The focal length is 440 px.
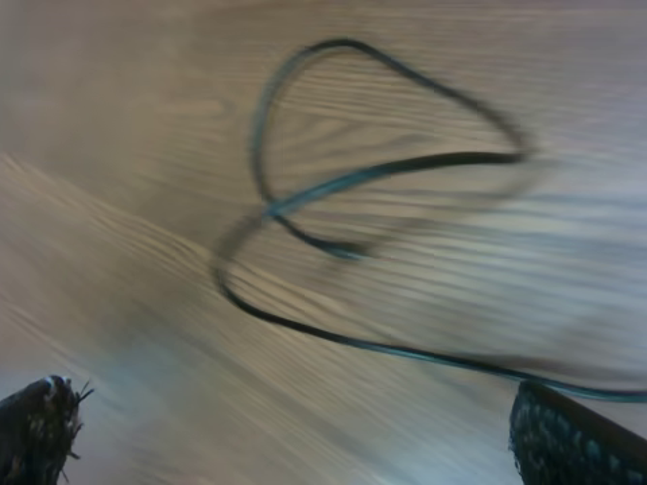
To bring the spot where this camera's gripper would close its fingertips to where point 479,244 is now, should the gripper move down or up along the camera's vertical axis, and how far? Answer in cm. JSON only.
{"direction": "up", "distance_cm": 3.3}

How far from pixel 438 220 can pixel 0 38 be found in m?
0.733

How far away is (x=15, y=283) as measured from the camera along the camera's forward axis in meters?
0.527

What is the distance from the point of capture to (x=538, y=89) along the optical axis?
0.801 ft

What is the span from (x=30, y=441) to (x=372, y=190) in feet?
0.783

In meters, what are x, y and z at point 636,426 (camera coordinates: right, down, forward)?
(0.142, 0.083, 0.204)

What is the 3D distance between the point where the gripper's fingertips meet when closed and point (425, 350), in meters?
0.177

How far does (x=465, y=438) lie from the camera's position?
24.0cm

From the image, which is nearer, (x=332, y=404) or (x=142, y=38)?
(x=332, y=404)

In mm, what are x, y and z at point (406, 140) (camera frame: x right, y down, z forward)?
(52, -65, 281)

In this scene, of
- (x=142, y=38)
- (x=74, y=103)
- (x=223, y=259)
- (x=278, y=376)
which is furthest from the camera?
(x=74, y=103)

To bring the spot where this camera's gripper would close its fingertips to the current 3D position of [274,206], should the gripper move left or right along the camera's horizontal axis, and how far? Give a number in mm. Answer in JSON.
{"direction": "left", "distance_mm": 32}

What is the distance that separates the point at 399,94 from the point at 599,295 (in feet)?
0.537

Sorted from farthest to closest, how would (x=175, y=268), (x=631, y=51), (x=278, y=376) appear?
(x=175, y=268)
(x=278, y=376)
(x=631, y=51)

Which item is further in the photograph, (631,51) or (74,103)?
(74,103)

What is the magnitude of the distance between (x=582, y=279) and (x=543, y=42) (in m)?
0.132

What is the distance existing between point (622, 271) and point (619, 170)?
0.163 feet

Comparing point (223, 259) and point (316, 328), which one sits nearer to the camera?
point (316, 328)

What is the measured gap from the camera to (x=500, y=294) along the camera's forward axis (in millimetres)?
241

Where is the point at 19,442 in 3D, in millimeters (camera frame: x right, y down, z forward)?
(-54, 35, 74)

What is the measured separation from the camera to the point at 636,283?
211 millimetres

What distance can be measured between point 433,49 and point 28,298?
0.515m

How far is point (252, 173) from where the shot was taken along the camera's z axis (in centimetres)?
34.4

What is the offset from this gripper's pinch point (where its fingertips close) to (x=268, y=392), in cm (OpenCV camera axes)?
(-3.4, 7.2, 21.5)

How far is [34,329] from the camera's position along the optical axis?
489 mm

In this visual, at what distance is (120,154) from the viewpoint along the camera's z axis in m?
0.443

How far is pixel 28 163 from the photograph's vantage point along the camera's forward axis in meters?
0.549
